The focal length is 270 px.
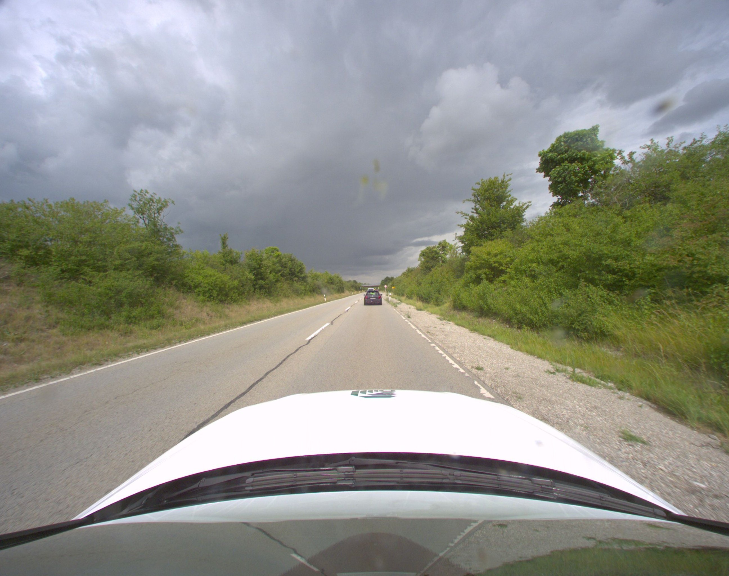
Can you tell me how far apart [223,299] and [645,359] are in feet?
67.9

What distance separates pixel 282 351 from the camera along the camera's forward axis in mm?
6925

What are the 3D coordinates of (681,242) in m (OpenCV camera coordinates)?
(7.58, -1.06, 6.64)

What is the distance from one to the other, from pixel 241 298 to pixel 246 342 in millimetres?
15500

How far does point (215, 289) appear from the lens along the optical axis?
60.4 ft

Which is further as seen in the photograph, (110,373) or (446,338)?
(446,338)

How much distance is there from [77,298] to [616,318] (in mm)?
16727

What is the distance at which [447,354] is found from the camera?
6.26 meters

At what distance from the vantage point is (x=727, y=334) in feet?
12.5

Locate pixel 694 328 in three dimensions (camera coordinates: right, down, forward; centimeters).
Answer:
(585, 74, 490)

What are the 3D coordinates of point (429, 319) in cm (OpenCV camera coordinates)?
(336, 180, 1523)

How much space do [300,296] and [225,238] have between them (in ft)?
49.9

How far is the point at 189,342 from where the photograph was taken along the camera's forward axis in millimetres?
8559

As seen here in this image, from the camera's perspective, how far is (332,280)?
259 ft

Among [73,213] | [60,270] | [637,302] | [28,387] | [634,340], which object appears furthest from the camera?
[73,213]

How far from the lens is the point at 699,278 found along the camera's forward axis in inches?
221

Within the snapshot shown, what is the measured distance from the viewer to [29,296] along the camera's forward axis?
937 cm

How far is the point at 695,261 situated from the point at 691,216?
2481 millimetres

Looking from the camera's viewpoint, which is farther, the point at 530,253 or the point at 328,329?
the point at 530,253

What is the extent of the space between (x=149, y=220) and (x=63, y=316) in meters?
8.52

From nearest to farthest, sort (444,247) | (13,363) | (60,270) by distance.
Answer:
(13,363), (60,270), (444,247)

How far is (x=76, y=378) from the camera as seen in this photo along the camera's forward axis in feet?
16.2

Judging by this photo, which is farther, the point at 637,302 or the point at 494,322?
the point at 494,322
